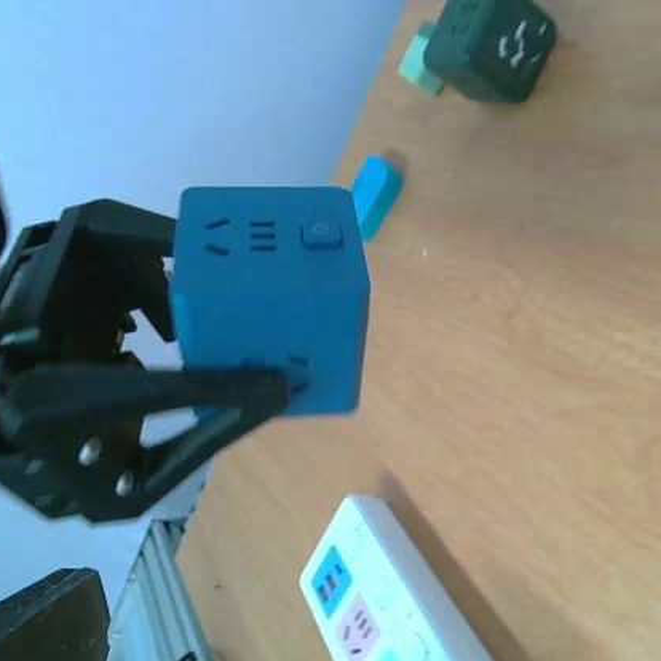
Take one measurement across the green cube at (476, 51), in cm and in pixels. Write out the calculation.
True span ≈ 8.1 cm
Edge pixels: (425, 51), (550, 51)
Span in pixels = 550 - 425 = 125 px
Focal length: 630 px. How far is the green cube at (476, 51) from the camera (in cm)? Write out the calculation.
Depth = focal length · true span / span in pixels = 630 · 8.1 / 125 = 40.8 cm
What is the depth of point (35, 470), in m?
0.196
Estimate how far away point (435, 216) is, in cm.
46.1
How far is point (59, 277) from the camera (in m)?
0.218
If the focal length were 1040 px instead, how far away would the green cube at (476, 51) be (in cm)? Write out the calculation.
Depth = focal length · true span / span in pixels = 1040 · 8.1 / 125 = 67.4 cm
